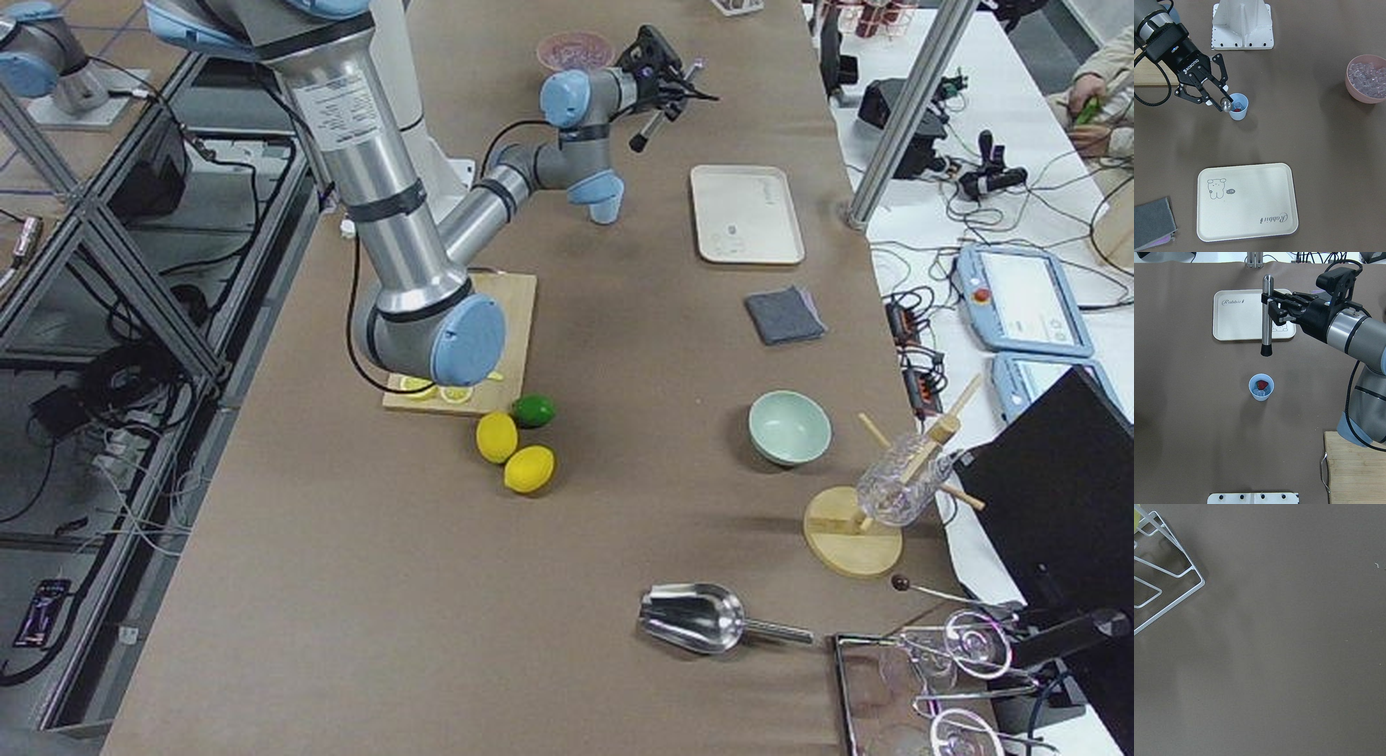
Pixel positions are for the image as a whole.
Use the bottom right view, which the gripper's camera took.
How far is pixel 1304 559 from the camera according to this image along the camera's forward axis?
41.1 cm

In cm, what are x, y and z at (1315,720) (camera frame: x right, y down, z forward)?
(7.2, 11.7, 39.6)

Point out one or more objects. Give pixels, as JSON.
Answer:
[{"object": "cup rack", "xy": [1151, 582]}]

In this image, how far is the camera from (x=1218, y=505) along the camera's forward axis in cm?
42.7

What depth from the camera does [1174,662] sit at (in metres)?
0.418

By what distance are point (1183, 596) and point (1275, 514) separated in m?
0.171

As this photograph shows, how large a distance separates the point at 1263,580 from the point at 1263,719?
187 mm

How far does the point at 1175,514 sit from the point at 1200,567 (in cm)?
8.9

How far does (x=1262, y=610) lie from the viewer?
1.351 ft

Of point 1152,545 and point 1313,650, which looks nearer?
point 1313,650

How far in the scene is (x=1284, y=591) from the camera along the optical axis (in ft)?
1.348

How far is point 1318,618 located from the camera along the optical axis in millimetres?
405

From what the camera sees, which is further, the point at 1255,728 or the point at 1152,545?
the point at 1152,545

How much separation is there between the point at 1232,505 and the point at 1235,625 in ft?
0.566

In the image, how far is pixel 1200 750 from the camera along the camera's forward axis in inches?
16.00

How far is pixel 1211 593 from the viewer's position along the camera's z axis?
0.419 meters

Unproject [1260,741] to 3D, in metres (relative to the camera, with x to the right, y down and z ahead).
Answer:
(0.001, 0.148, 0.400)
